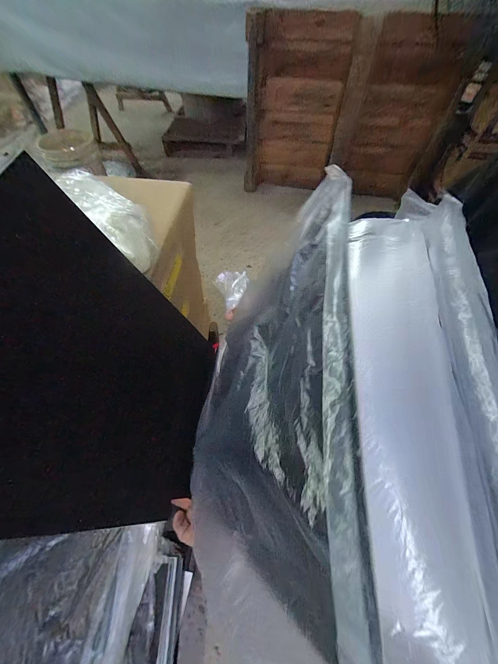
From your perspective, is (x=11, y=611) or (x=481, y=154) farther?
(x=481, y=154)

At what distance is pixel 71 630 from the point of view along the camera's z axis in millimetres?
419

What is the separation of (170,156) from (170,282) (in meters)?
2.031

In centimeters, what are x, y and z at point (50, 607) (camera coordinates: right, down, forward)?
(-32.9, 45.7, 42.9)

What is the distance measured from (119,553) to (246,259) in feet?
4.048

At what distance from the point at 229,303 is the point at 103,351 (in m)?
0.205

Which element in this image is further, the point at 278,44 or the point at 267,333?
the point at 278,44

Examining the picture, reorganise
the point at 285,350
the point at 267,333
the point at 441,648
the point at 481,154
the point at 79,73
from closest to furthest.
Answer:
the point at 441,648 → the point at 285,350 → the point at 267,333 → the point at 481,154 → the point at 79,73

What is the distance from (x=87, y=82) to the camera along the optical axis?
67.19 inches

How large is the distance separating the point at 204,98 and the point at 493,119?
1.562 m

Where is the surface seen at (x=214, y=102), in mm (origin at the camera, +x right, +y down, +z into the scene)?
(-218, -1449, 1633)

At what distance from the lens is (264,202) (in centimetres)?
161.2

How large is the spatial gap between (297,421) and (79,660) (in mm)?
599

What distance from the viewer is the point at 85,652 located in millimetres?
405

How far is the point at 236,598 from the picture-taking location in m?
0.137

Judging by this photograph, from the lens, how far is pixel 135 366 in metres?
0.414

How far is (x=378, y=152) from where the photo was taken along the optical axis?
1.537 meters

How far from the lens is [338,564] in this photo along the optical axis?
98 millimetres

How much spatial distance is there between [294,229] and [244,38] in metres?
0.945

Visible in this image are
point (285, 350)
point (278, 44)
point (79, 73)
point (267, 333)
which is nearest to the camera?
point (285, 350)

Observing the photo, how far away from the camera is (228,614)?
0.432ft

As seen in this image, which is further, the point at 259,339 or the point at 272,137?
the point at 272,137

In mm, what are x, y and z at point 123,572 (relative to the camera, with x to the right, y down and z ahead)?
(-223, 427, 459)
